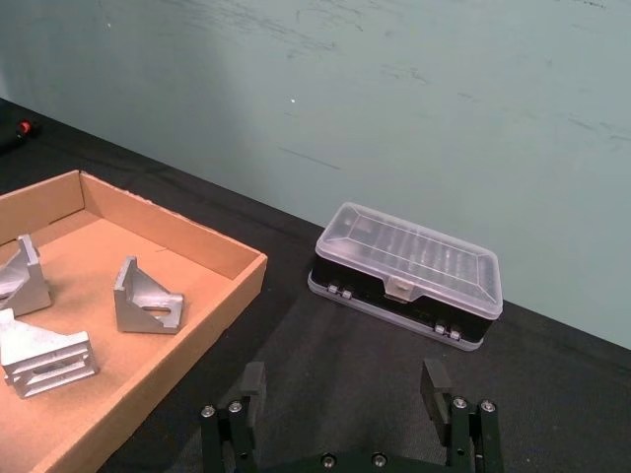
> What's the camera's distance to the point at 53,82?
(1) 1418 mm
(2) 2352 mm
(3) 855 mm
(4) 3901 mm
(3) 855 mm
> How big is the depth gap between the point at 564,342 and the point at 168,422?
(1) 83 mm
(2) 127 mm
(2) 127 mm
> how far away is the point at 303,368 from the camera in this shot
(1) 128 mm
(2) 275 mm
(2) 275 mm
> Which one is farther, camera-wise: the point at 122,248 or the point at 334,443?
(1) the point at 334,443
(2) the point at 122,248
(2) the point at 122,248
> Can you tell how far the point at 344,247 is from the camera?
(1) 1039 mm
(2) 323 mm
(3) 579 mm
(2) 323 mm
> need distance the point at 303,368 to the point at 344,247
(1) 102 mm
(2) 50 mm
(1) 102 mm
